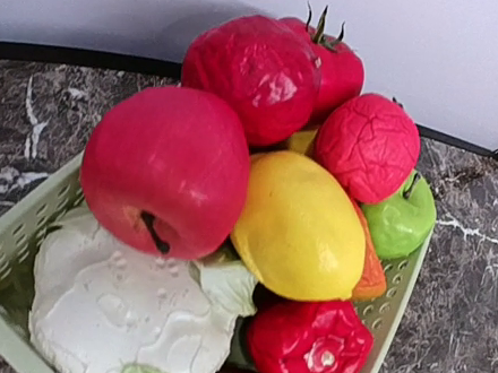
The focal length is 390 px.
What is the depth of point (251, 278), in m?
0.21
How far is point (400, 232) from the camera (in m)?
0.26
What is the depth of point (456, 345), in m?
0.40
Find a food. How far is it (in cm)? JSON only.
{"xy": [294, 224], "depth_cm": 17.5}
